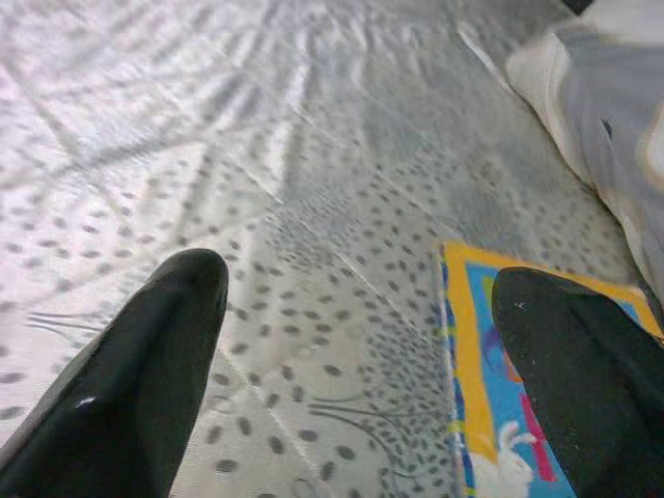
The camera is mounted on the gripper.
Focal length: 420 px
camera depth of the spot at pixel (263, 144): 36.3 centimeters
camera depth of the spot at pixel (471, 330): 26.2 centimeters
camera depth of the spot at pixel (216, 183): 31.6 centimeters
camera depth of the spot at pixel (416, 242): 31.6 centimeters
camera depth of the spot at pixel (228, 242): 27.7 centimeters
